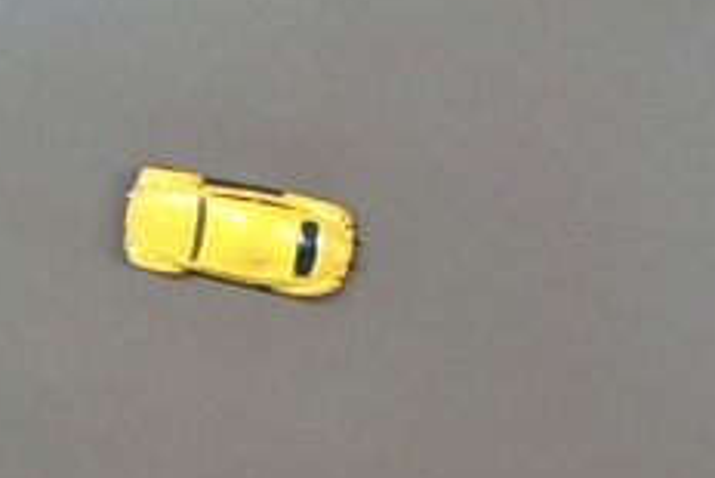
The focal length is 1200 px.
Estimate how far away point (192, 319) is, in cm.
58.1
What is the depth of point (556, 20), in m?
0.558
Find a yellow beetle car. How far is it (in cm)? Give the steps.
Position in the image: (278, 242)
Opposite edges: (128, 214), (353, 253)
Apparent span = sqrt((353 - 128)^2 + (253 - 214)^2) = 228 px
Actual span: about 10.5 cm
Depth = focal length * actual span / apparent span = 1200 * 10.5 / 228 = 55.3 cm
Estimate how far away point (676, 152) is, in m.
0.564
